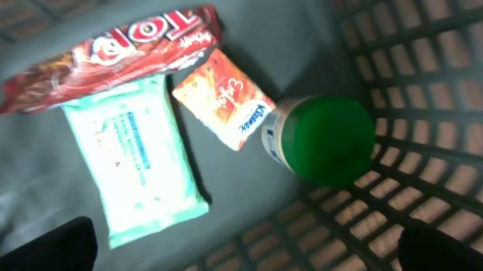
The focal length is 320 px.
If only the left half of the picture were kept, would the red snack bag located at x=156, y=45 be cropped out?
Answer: No
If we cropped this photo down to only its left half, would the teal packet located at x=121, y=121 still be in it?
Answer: Yes
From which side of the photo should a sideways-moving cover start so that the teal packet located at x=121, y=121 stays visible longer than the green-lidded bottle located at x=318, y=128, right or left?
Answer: Right
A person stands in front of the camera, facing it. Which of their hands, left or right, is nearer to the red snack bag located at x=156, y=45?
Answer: Right
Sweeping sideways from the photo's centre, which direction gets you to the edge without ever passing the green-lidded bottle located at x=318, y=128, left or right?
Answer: Left
